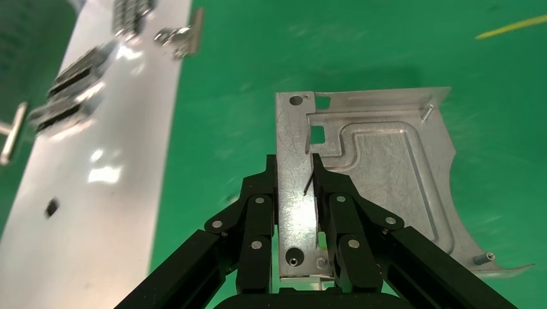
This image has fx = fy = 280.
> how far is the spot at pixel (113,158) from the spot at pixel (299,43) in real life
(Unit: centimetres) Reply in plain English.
The spot at pixel (299,43) and the spot at pixel (113,158) sit about 26.2 centimetres from each other.
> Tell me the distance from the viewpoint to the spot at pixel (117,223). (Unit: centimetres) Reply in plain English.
The spot at pixel (117,223) lies at roughly 30.6 centimetres from the camera.
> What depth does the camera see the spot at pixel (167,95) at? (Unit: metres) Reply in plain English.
Relative to the camera, the spot at pixel (167,95) sits at a depth of 0.348 metres.
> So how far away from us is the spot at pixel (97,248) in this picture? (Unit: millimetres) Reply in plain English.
The distance between the lens and the spot at pixel (97,248) is 305 millimetres.
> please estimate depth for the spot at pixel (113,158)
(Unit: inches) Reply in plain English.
Along the camera's viewing axis, the spot at pixel (113,158) is 13.6 inches out.
